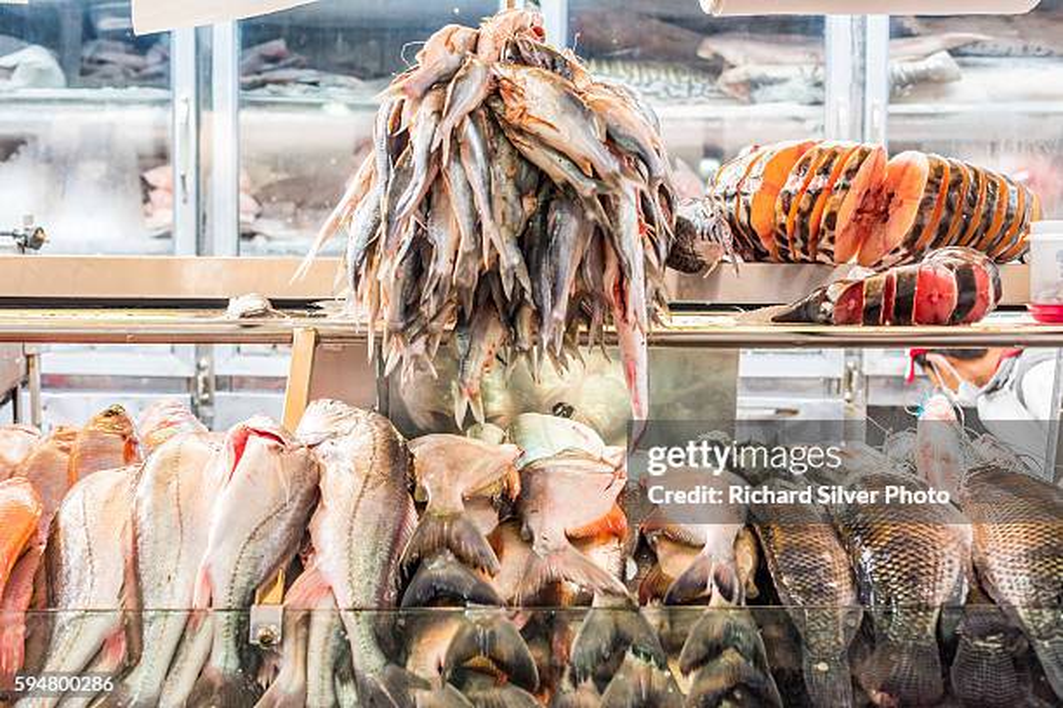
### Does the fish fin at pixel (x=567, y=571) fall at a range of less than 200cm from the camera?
No

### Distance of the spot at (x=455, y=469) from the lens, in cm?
Its depth is about 281.4cm.

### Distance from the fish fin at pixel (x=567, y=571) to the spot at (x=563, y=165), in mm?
Just about 649mm.

